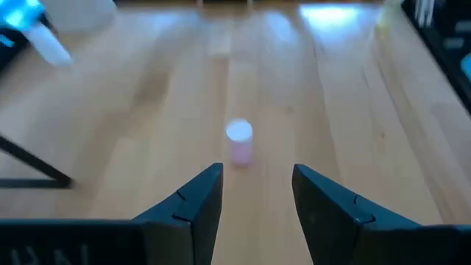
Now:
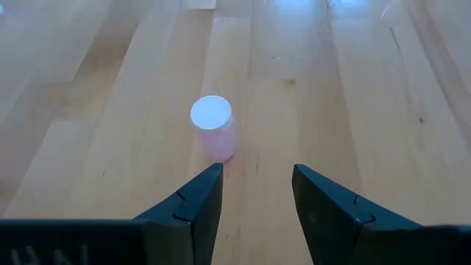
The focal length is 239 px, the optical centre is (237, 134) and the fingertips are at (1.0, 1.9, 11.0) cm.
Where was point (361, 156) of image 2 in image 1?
[341, 163]
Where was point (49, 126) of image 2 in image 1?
[115, 143]
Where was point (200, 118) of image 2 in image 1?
[234, 135]
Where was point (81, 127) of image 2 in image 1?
[139, 144]
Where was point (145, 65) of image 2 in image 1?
[181, 98]
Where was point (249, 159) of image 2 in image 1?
[261, 167]
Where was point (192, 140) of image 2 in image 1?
[220, 153]
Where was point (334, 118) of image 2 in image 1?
[321, 135]
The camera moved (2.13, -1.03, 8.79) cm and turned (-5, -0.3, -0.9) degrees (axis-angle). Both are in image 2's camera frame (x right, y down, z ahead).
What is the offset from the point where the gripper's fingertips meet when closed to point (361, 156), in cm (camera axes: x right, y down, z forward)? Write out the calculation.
Same point in image 1: (341, 163)
Lens distortion: small, but the shift is too small to rely on once the turn is undone
Depth by eye: about 20.0 cm
Right of the camera = (x - centre x) * depth / focal length = (361 - 237) * 20.0 / 239 = 10.4 cm
Down from the camera = (y - centre y) * depth / focal length = (156 - 134) * 20.0 / 239 = 1.8 cm
Offset = (right, down, depth) - fingertips = (10.4, 1.8, 20.0) - (1.0, 1.9, 11.0) = (9.4, -0.1, 9.0) cm
Between the fingers? no
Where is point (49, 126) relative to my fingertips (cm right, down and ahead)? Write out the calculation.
Same point in image 1: (115, 143)
Lens distortion: small
With the camera's turn undone = (115, 143) rotated by (5, 0.3, 0.9) degrees = (117, 120)
Shift in x = 117 - 49 = 68 px
Pixels from centre = 117 - 237 = -120 px
Depth = (focal length * move right - pixels from centre * move ahead) / shift = (239 * 2.13 - (-120) * 8.79) / 68 = (509.07 - (-1054.8)) / 68 = 1563.87 / 68 = 23.0 cm
Right of the camera: about -18.4 cm
Down from the camera: about -0.8 cm
Offset = (right, down, depth) - fingertips = (-18.4, -0.8, 23.0) - (1.0, 1.9, 11.0) = (-19.4, -2.7, 12.0) cm
Between the fingers? no
